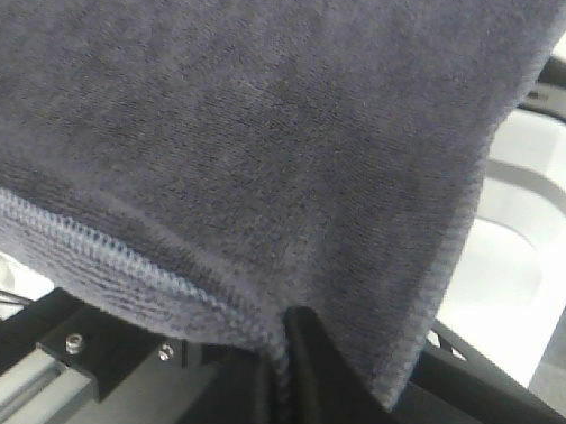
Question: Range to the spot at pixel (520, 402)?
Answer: Around 296 mm.

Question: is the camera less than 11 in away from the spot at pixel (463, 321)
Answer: No.

